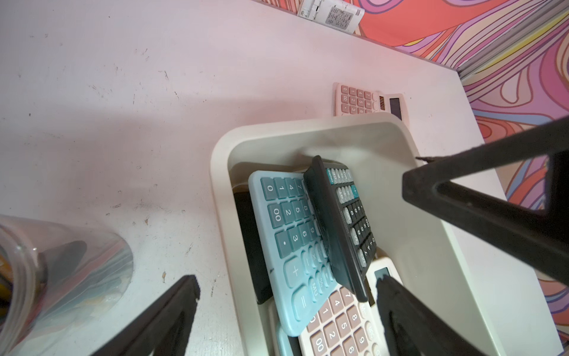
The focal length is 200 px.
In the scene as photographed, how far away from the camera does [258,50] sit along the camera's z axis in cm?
37.2

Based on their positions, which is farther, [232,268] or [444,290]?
[444,290]

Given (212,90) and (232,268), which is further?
(212,90)

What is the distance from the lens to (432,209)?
11.5 cm

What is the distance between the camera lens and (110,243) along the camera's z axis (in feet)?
0.653

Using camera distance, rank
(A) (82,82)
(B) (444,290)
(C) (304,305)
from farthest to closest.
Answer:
(A) (82,82)
(B) (444,290)
(C) (304,305)

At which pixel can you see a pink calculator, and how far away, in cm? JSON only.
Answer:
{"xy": [367, 100], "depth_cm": 40.3}

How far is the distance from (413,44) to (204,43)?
1.912 ft

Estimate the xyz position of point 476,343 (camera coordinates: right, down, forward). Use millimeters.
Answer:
(179, 147, 185)

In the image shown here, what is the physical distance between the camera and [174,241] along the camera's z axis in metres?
0.238

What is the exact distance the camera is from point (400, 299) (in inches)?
3.02

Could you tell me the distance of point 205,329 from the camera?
0.737 feet

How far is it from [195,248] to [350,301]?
18.9 cm

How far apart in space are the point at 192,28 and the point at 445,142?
1.973 feet

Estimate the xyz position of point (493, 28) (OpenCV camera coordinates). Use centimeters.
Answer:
(58.3, -38.4, 55.5)

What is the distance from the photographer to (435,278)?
0.690 feet

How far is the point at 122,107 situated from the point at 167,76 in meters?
0.073

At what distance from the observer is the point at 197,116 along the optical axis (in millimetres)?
292
